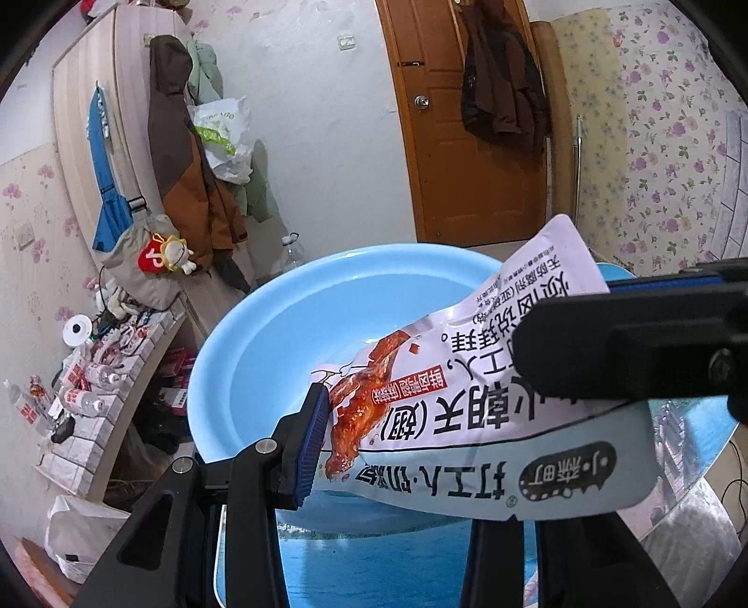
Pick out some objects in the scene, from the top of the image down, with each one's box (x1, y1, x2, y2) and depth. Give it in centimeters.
1. brown wooden door: [377, 0, 547, 246]; 145.5 cm
2. brown jacket: [148, 36, 247, 270]; 79.3 cm
3. white plastic bag: [190, 97, 253, 184]; 74.1 cm
4. clear plastic bottle: [281, 232, 304, 273]; 150.9 cm
5. plush toy: [137, 233, 197, 275]; 69.5 cm
6. blue plastic basin: [187, 244, 501, 535]; 22.3 cm

